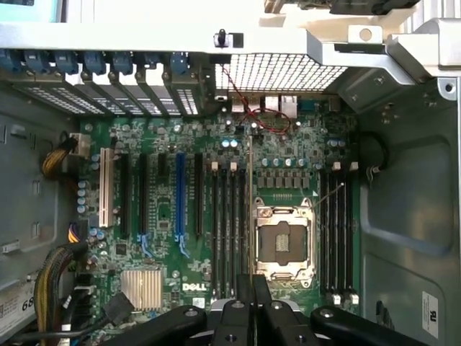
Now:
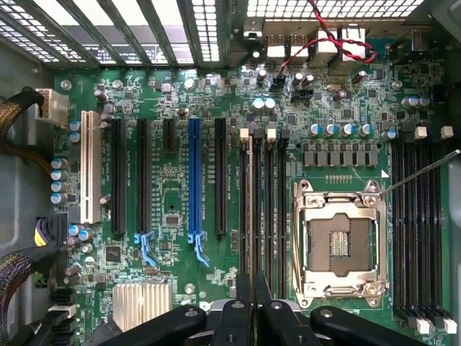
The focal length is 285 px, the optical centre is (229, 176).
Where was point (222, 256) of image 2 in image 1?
[199, 251]
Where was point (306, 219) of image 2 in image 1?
[258, 225]
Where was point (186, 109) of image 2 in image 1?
[175, 146]
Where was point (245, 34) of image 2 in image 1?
[215, 98]
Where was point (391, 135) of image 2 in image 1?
[318, 167]
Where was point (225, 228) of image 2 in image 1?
[201, 231]
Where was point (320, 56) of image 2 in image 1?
[269, 112]
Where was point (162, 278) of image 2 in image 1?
[156, 266]
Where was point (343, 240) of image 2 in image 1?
[285, 240]
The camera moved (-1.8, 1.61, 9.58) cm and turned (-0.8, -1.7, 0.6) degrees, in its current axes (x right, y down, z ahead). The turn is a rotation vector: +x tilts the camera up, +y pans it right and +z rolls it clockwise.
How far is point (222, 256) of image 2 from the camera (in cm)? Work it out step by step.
In image 1: (199, 251)
Lens distortion: small
With the camera's turn undone = (199, 251) rotated by (0.8, 1.7, -0.6) degrees = (208, 247)
Disparity in x = 208 − 222 = -14 px
Pixels from centre = 208 − 229 = -21 px
Depth = (focal length × move right − pixels from centre × move ahead) ÷ disparity = (285 × (-1.8) − (-21) × 9.58) ÷ (-14) = (-513 − (-201.18)) ÷ (-14) = -311.82 ÷ (-14) = 22.3 cm
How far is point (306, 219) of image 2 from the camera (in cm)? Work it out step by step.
In image 1: (258, 225)
Lens distortion: small
With the camera's turn undone = (258, 225) rotated by (0.8, 1.7, -0.6) degrees = (267, 221)
Disparity in x = 267 − 306 = -39 px
Pixels from centre = 267 − 229 = 38 px
Depth = (focal length × move right − pixels from centre × move ahead) ÷ disparity = (285 × (-1.8) − 38 × 9.58) ÷ (-39) = (-513 − 364.04) ÷ (-39) = -877.04 ÷ (-39) = 22.5 cm
